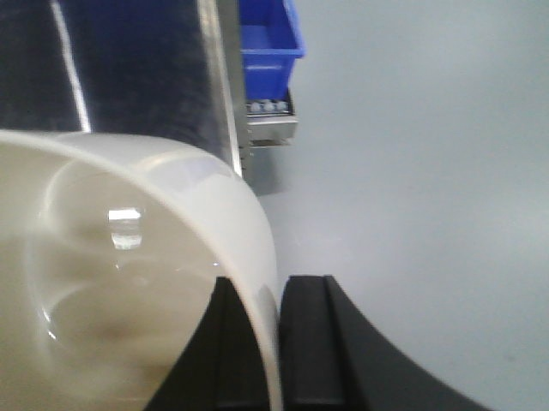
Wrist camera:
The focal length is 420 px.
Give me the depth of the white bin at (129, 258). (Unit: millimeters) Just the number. 171
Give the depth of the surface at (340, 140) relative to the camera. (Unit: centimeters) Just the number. 135.7
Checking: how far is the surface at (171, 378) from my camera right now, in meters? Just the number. 0.076
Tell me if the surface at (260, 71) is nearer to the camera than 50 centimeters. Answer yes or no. no
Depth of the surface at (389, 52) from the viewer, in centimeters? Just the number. 154.7
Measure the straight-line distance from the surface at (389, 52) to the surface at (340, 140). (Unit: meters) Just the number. 0.443
